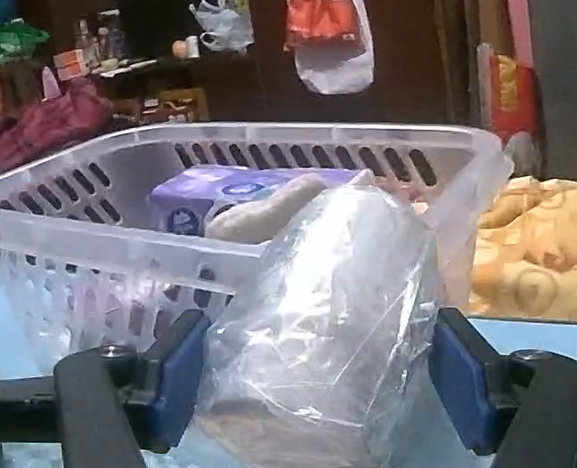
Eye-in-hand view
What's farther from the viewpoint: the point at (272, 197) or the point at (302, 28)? Farther: the point at (302, 28)
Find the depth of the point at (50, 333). Roughly 37 cm.
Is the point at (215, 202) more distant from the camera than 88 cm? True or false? False.
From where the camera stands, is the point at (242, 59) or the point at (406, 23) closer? Should be the point at (406, 23).
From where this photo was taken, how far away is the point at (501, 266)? Roughly 98 cm from the viewpoint.
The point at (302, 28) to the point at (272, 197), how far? I get 238 cm.
